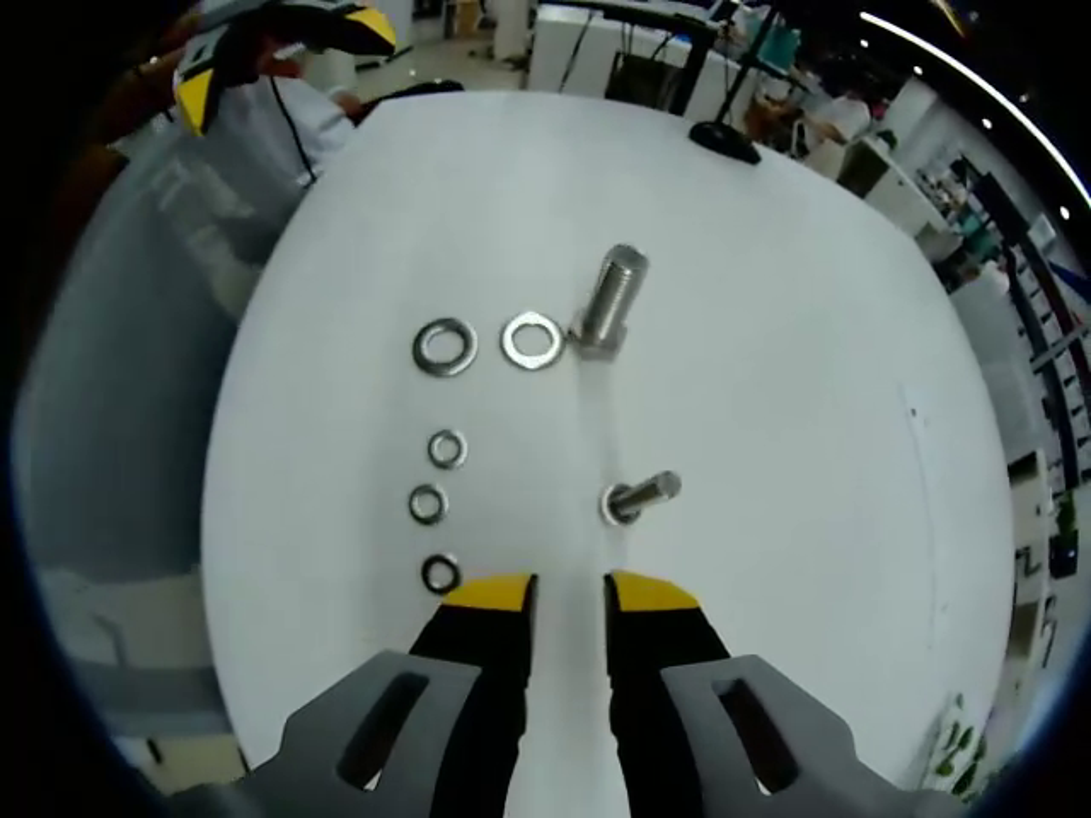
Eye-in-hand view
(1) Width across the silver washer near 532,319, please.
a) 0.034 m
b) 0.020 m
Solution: a)
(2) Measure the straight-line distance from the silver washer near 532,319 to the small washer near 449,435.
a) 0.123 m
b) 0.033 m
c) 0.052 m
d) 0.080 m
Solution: d)
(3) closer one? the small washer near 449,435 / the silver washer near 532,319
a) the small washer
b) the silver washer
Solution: a)
